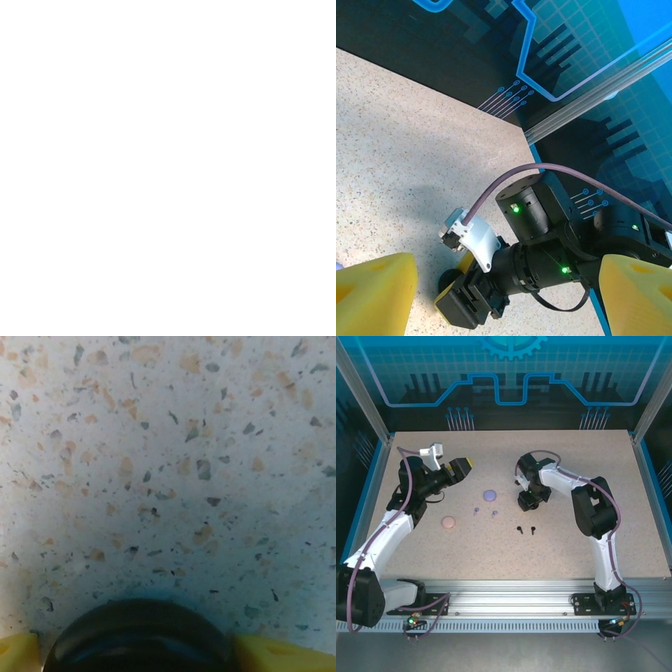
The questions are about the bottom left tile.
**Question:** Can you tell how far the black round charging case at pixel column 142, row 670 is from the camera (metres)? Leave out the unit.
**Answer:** 0.070

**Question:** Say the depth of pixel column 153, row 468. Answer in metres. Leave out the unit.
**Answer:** 0.076

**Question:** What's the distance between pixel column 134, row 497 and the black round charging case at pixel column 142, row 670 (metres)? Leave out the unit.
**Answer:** 0.038

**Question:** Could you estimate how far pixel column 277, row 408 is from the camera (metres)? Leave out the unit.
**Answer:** 0.075

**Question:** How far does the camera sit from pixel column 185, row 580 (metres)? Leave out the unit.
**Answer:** 0.085

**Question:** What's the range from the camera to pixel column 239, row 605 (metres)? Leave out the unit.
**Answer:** 0.088

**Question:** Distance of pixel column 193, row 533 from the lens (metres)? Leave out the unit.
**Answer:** 0.082

